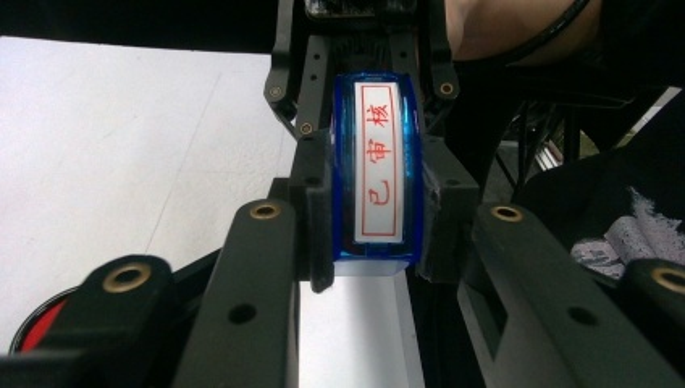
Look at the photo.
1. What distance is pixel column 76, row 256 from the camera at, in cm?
~25.9 cm
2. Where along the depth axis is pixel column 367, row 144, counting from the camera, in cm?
~9.4 cm
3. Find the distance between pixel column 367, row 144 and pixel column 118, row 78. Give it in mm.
~456 mm
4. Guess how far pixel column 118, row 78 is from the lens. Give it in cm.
~42.8 cm
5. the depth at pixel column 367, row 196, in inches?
~3.6 in
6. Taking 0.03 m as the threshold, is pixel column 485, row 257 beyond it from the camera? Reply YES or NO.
YES
